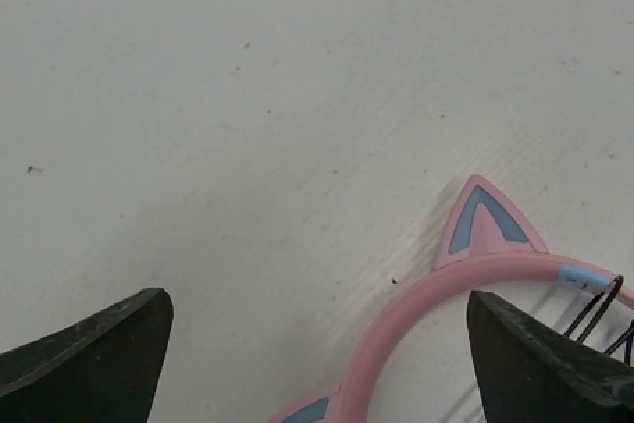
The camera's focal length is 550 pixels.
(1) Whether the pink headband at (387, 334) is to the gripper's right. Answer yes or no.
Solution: Yes.
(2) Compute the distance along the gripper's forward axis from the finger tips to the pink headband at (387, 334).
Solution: About 52 millimetres, forward only.
